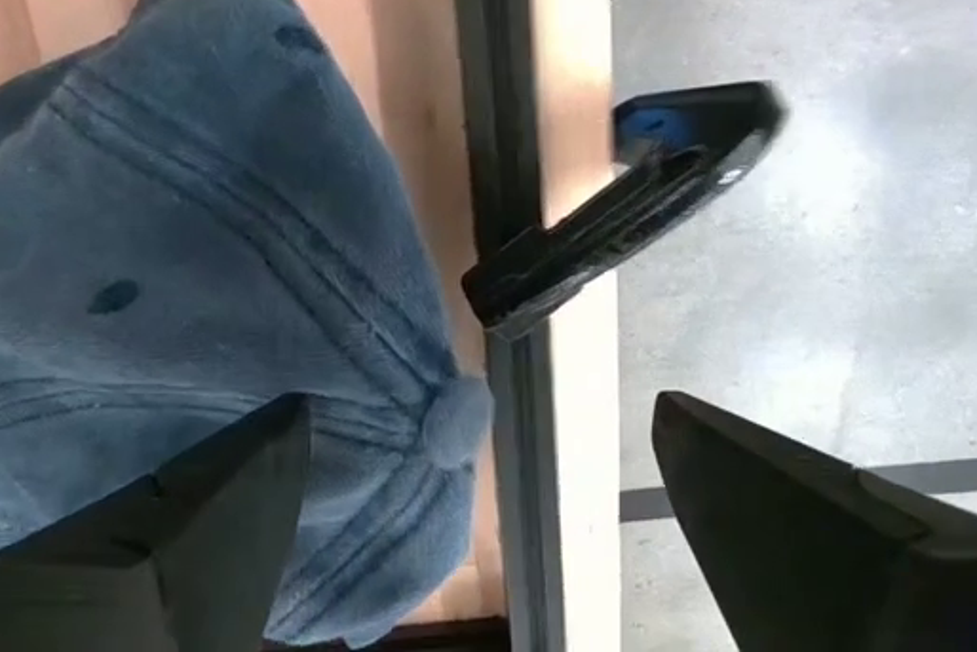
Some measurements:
Prompt: Approach-axis distance from fingertips to the black frame rail @ (495, 139), please. [inches]
Response: roughly 3.2 in

Prompt: Does the ray from the fingers go within 0.9 in of the black frame rail @ (495, 139)? True or false?
Response: false

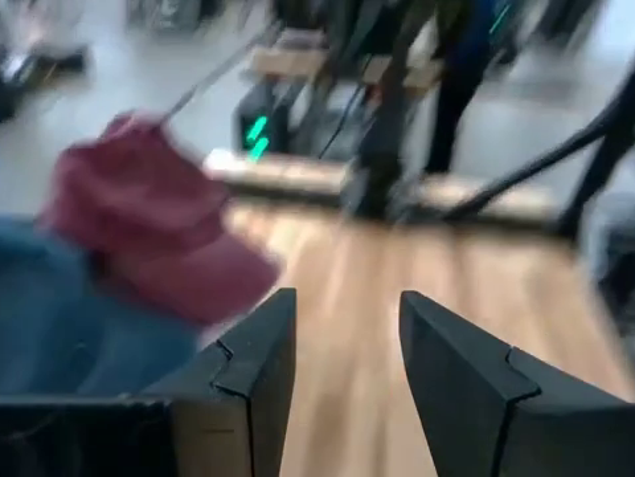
Prompt: Approach-axis distance from fingertips to the blue cap @ (5, 318), please. [inches]
Response: roughly 6.3 in

